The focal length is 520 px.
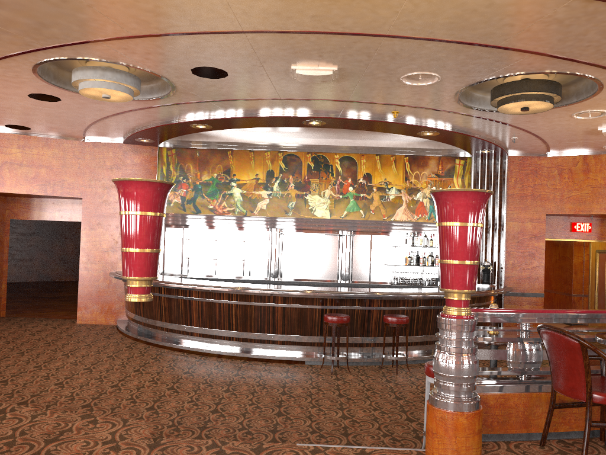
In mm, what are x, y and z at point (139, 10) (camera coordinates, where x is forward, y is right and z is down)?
(4476, -1396, -1907)

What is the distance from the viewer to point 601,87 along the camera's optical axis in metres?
6.03

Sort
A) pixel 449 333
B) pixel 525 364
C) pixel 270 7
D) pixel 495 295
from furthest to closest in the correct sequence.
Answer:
pixel 495 295 → pixel 270 7 → pixel 525 364 → pixel 449 333

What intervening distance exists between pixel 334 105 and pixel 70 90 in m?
3.53

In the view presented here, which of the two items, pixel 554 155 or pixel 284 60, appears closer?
pixel 284 60

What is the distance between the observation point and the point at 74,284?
1968 cm

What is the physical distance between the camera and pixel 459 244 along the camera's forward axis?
10.3 ft

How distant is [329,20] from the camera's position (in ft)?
14.9

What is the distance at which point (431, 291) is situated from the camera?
7987mm

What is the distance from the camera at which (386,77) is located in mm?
5980

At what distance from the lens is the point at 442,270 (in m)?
3.21

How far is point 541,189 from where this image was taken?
10.1 m

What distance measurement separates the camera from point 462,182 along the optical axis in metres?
10.4

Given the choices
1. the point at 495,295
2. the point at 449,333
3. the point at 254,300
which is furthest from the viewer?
the point at 495,295

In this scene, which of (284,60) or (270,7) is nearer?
(270,7)

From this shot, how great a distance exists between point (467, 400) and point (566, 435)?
1053 millimetres

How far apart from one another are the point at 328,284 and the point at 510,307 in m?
3.52

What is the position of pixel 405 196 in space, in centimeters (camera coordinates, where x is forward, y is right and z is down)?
(1044, 203, -75)

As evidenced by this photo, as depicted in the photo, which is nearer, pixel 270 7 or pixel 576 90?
pixel 270 7

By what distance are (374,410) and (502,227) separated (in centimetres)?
597

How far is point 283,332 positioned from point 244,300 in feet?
2.37

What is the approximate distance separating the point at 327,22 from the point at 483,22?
52.2 inches

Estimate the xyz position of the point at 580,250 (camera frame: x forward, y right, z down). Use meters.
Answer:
(12.54, 6.64, 0.38)
